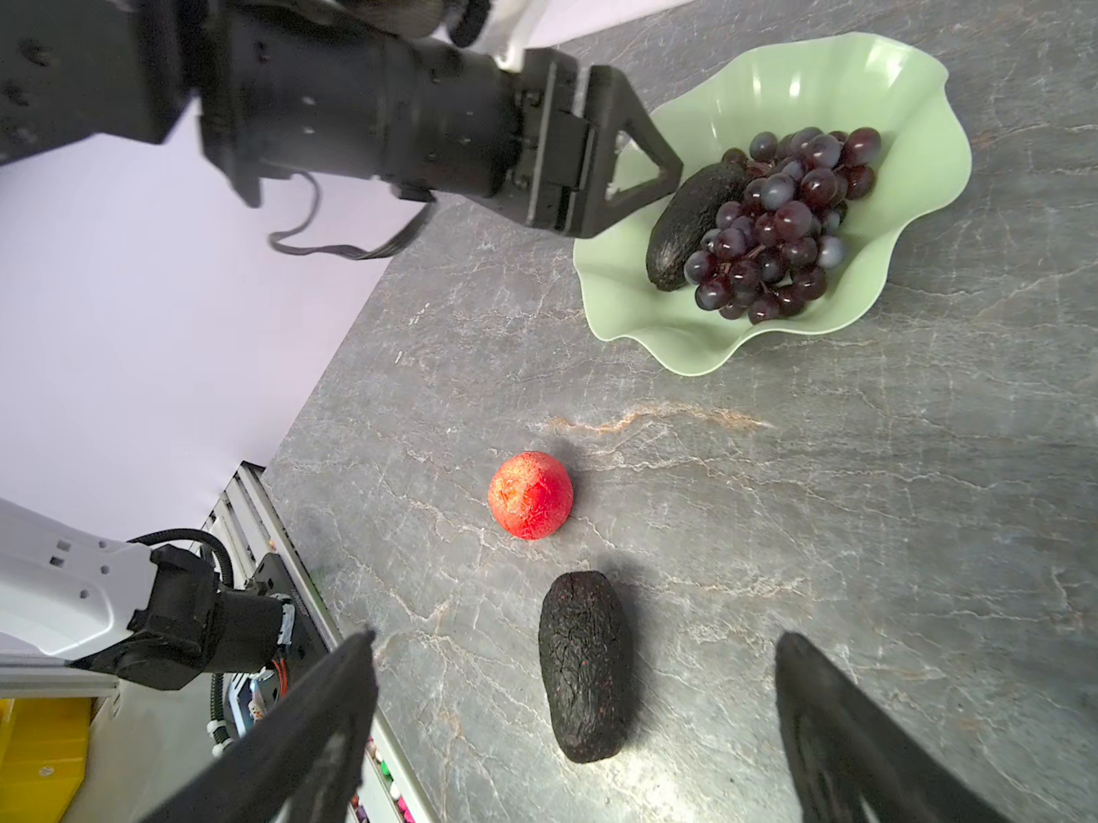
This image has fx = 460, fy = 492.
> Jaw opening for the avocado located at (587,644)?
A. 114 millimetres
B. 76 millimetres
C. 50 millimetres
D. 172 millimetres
C
